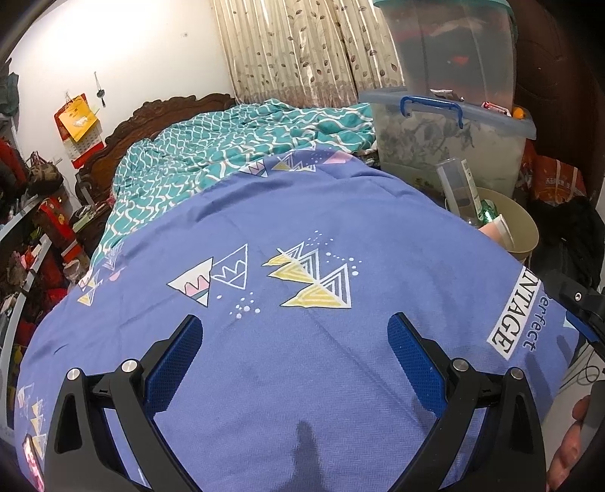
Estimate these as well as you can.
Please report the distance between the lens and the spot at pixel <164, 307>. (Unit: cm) 29.8
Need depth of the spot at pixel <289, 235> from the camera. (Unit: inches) 14.3
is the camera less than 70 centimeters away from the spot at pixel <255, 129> No
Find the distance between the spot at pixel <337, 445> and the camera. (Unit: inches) 5.4
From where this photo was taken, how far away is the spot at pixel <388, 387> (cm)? 16.5
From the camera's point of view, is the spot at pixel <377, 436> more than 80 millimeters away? Yes
